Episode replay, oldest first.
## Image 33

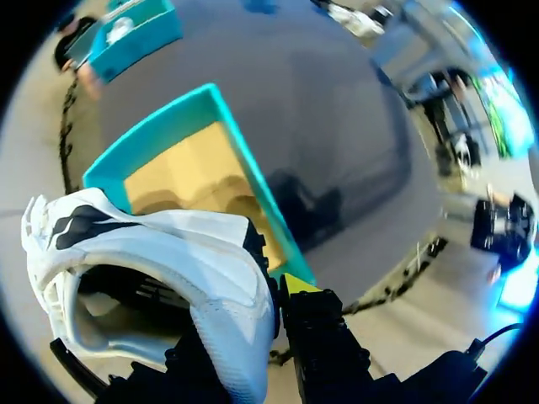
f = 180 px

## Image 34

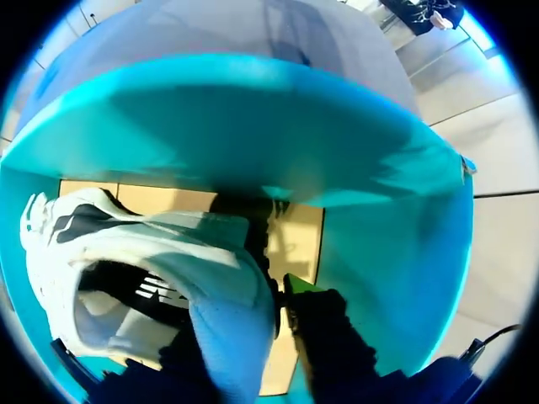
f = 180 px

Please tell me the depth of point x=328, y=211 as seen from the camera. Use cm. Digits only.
15.8
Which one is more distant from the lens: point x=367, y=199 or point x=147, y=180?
point x=147, y=180
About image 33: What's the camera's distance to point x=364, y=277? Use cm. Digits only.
42.9
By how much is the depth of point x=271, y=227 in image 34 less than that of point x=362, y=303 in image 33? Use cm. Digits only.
114.8
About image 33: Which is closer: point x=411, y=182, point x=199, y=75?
point x=199, y=75
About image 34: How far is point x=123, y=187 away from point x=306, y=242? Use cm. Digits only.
19.5
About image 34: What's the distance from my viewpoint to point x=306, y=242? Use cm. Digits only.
16.3
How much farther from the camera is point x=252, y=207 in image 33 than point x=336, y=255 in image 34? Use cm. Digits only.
24.1
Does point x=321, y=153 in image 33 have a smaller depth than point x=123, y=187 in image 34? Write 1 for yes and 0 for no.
0
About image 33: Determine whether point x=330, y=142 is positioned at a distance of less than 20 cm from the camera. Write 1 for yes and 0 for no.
0
